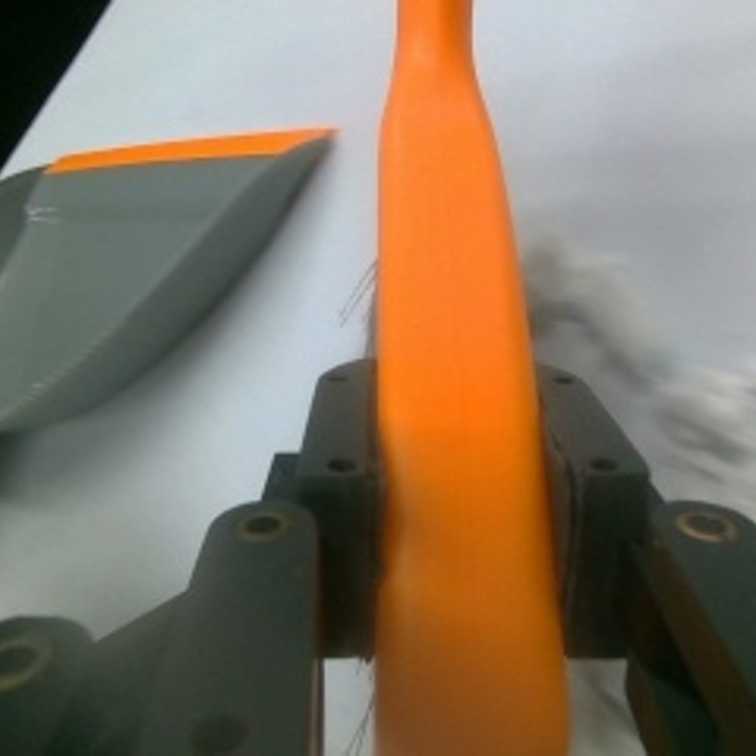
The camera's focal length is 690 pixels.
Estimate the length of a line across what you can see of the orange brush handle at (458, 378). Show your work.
Actual size ≈ 2.0 cm
Opposite edges: (379, 378), (533, 378)
Size in pixels = 533 - 379 = 154 px
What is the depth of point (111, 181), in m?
0.29
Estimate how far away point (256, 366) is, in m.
0.20
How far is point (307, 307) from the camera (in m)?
0.20
